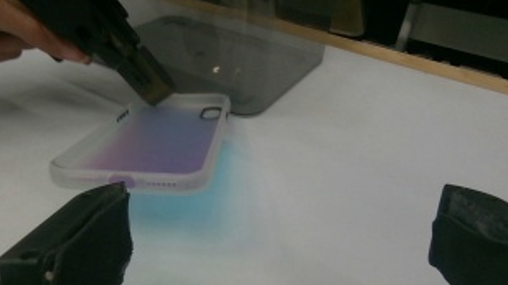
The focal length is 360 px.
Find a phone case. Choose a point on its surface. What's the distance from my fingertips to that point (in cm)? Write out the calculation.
Where the fingertips would meet: pixel (271, 203), depth ≈ 11.2 cm
Phone case: pixel (152, 150), depth ≈ 22.3 cm
Ahead = object depth − fingertip depth = 22.3 − 11.2 = 11.1 cm
Right of the fingertips ≈ -6.5 cm
Down from the fingertips ≈ -2.6 cm
Total distance = √(ahead² + right² + down²) = √(11.1² + (-6.5)² + (-2.6)²) = 13.1 cm
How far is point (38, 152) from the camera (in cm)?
25.3
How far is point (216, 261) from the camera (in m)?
0.193
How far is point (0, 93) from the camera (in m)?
0.310
